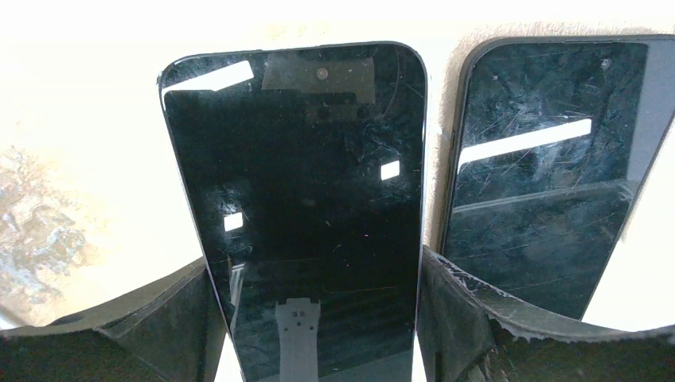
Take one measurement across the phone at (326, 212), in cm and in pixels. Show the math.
Real span ≈ 7.2 cm
Opposite edges: (192, 212), (421, 212)
Span in pixels = 421 − 192 = 229 px
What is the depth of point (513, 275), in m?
0.15
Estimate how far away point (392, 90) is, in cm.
9.5
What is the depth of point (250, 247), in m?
0.11
